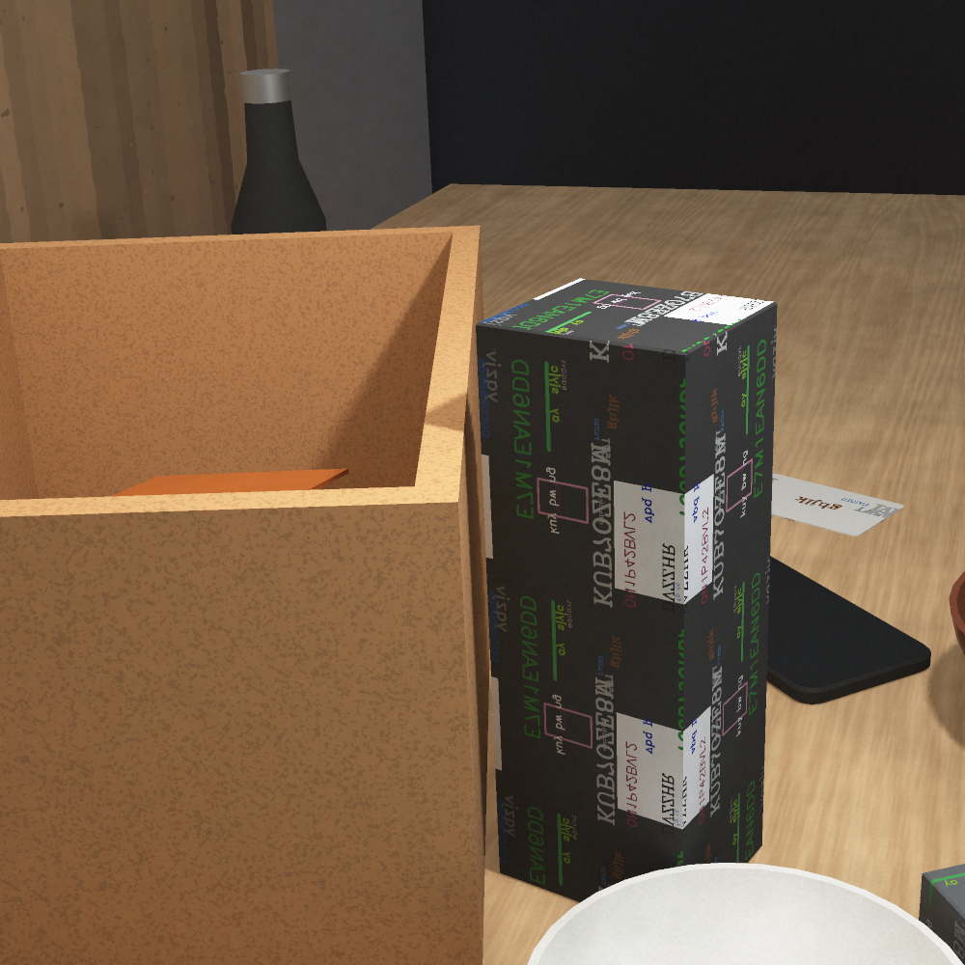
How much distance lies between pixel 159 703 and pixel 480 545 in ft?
0.630

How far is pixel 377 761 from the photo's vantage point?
0.490 metres

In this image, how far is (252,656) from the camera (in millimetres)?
477

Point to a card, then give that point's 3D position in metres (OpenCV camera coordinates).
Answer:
(828, 506), at (0.194, 0.013, 0.881)

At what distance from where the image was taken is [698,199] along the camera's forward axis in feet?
5.559

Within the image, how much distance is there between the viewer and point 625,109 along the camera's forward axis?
3.466 meters

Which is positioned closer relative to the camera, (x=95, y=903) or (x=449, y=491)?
(x=449, y=491)

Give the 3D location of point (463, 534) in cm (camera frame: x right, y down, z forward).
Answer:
(-0.6, 1.6, 48.8)

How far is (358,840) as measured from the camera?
1.642ft

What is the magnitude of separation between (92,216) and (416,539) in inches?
45.22

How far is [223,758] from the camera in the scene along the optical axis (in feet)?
1.609

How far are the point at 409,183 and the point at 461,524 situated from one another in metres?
3.535

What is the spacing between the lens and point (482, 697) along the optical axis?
2.026ft

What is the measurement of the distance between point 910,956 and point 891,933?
10mm

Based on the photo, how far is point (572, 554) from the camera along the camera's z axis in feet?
1.657

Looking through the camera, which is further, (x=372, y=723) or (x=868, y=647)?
(x=868, y=647)

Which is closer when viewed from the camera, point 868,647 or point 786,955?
point 786,955

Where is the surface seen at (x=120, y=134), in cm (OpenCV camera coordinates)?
(-35.8, -34.4, 155.4)
